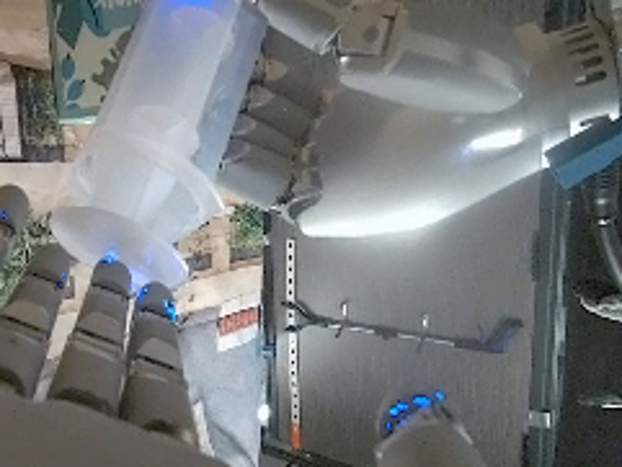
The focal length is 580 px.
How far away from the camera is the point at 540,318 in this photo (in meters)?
2.15

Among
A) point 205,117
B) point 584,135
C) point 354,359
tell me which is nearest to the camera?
point 205,117

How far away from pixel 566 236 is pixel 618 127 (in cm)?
193.1

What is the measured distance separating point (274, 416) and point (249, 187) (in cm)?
256.9

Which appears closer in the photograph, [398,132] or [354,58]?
[354,58]

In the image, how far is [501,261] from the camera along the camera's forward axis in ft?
7.16

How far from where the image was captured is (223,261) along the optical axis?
1.15 m

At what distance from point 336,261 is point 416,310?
0.34m

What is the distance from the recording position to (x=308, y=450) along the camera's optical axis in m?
2.67

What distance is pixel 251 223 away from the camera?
4.102 ft

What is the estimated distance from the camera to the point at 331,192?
0.27m

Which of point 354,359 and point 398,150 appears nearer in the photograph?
point 398,150

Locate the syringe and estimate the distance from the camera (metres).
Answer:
[171,63], 0.195 metres

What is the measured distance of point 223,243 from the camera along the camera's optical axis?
114.1cm

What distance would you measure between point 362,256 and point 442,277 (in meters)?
0.29

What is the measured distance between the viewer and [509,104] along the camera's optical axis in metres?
0.23

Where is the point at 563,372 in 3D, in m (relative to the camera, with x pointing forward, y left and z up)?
(2.192, -0.762, -0.425)

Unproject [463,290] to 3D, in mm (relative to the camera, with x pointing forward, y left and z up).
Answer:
(2249, -483, -188)
